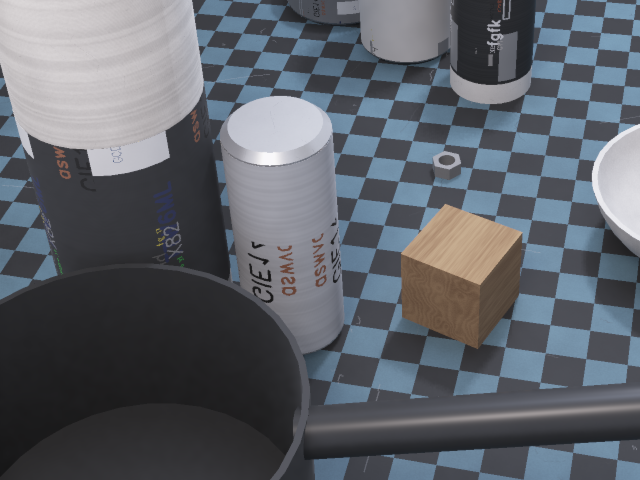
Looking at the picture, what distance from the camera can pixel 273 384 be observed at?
575 mm

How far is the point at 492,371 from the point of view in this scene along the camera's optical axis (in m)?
0.640

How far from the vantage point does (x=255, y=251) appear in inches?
23.94

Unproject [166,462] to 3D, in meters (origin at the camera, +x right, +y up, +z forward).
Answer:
(-0.074, -0.107, 0.603)

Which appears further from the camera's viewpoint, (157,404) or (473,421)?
(157,404)

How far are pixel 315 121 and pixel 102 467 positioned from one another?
0.196 meters

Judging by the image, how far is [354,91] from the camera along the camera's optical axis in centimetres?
83.5

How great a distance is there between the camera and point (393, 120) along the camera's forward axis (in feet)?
2.651

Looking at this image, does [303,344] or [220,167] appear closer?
[303,344]

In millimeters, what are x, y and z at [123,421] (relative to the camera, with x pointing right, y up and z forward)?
(-98, -91, 624)

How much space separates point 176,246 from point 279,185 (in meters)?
0.059

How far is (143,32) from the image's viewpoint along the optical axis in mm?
516

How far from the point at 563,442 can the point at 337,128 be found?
36.9 centimetres

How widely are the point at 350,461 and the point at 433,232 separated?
0.130m

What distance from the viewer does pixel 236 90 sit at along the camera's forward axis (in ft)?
2.770

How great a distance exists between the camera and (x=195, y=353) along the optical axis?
1.979 ft

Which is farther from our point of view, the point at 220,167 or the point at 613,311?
the point at 220,167
